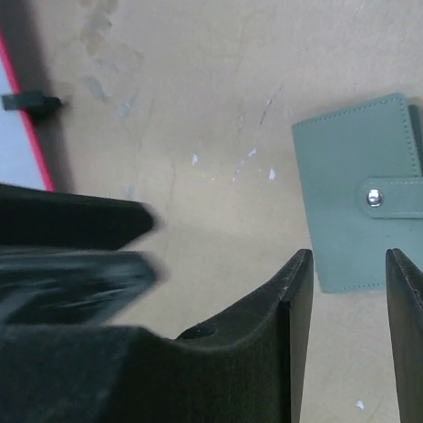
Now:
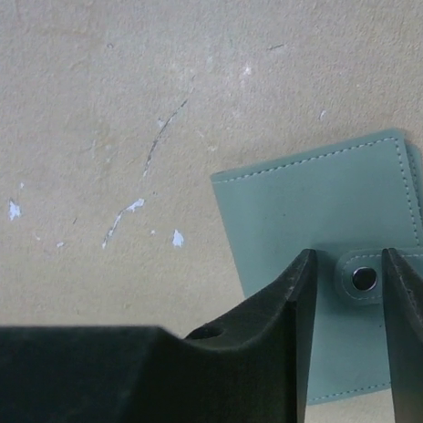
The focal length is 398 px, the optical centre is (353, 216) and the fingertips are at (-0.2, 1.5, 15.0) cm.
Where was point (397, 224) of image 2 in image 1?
[401, 160]
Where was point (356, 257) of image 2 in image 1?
[371, 183]
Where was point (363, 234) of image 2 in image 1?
[377, 167]
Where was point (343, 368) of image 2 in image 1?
[358, 266]
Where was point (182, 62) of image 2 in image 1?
[281, 64]
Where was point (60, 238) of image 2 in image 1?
[213, 175]
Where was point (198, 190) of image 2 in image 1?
[284, 141]
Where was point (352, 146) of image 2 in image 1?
[371, 104]
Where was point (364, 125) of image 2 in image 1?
[381, 91]
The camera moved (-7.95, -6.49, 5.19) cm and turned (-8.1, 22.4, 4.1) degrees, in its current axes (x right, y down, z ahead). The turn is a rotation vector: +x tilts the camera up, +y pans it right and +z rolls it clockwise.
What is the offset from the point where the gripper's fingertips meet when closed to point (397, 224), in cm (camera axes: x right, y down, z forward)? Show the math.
Match in image 1: (401, 160)
Lens distortion: small
Corrected for the turn = (401, 160) rotated by (8.1, -22.4, -4.1) degrees = (235, 100)
Disparity in x = 235 - 397 = -162 px
Pixels from centre = 235 - 353 = -118 px
Depth = (focal length * move right - pixels from centre * move ahead) / disparity = (398 * (-7.95) - (-118) * 5.19) / (-162) = (-3164.1 - (-612.42)) / (-162) = -2551.68 / (-162) = 15.8 cm
Right of the camera = (x - centre x) * depth / focal length = (397 - 353) * 15.8 / 398 = 1.7 cm
Down from the camera = (y - centre y) * depth / focal length = (224 - 216) * 15.8 / 398 = 0.3 cm
From the fingertips = (right, down, depth) - fingertips = (1.7, 0.3, 15.8) - (-0.2, 1.5, 15.0) = (1.9, -1.2, 0.8) cm
Between the fingers? maybe
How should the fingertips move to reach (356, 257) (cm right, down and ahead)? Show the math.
Match in image 1: (371, 183)
Lens distortion: small
Corrected for the turn = (371, 183) rotated by (8.1, -22.4, -4.1) degrees = (203, 125)
Disparity in x = 203 - 356 = -153 px
Pixels from centre = 203 - 353 = -150 px
Depth = (focal length * move right - pixels from centre * move ahead) / disparity = (398 * (-7.95) - (-150) * 5.19) / (-153) = (-3164.1 - (-778.5)) / (-153) = -2385.6 / (-153) = 15.6 cm
Right of the camera = (x - centre x) * depth / focal length = (356 - 353) * 15.6 / 398 = 0.1 cm
Down from the camera = (y - centre y) * depth / focal length = (257 - 216) * 15.6 / 398 = 1.6 cm
From the fingertips = (right, down, depth) - fingertips = (0.1, 1.6, 15.6) - (-0.2, 1.5, 15.0) = (0.3, 0.1, 0.6) cm
Between the fingers? yes
